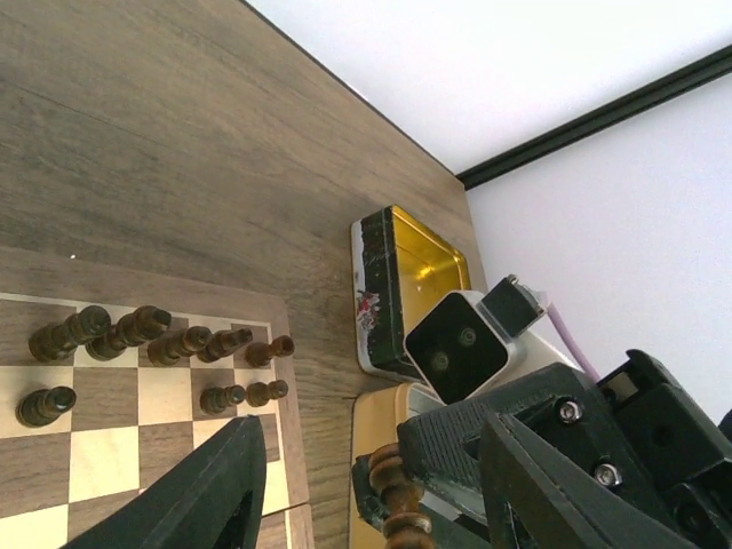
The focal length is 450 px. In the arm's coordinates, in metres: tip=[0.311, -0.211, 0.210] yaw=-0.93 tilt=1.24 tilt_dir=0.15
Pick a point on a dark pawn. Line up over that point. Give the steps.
Dark pawn: at (44, 405)
Going straight down, the gripper lands at: (36, 496)
Error right in the image ≈ -0.016 m
Error up in the image ≈ 0.030 m
Image right, in the arm's axes = (cos(yaw), sin(yaw)) = (cos(-0.93), sin(-0.93)) = (0.598, -0.802)
Image up, in the arm's axes = (-sin(yaw), cos(yaw)) = (0.802, 0.598)
Move = error right * image right + error up * image up = -0.016 * (0.598, -0.802) + 0.030 * (0.802, 0.598) = (0.014, 0.031) m
New position = tip + move = (0.311, -0.211) + (0.014, 0.031) = (0.325, -0.180) m
Distance to move = sqrt(0.014^2 + 0.031^2) = 0.034 m
Already lined up (within 0.02 m)? 0.034 >= 0.02, so no
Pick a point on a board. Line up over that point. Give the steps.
Board: at (70, 471)
Going straight down, the gripper lands at: (36, 496)
Error right in the image ≈ 0.009 m
Error up in the image ≈ 0.011 m
Image right, in the arm's axes = (cos(yaw), sin(yaw)) = (cos(-0.93), sin(-0.93)) = (0.598, -0.802)
Image up, in the arm's axes = (-sin(yaw), cos(yaw)) = (0.802, 0.598)
Move = error right * image right + error up * image up = 0.009 * (0.598, -0.802) + 0.011 * (0.802, 0.598) = (0.014, -0.001) m
New position = tip + move = (0.311, -0.211) + (0.014, -0.001) = (0.325, -0.212) m
Distance to move = sqrt(0.014^2 + (-0.001)^2) = 0.014 m
Already lined up (within 0.02 m)? 0.014 < 0.02, so yes
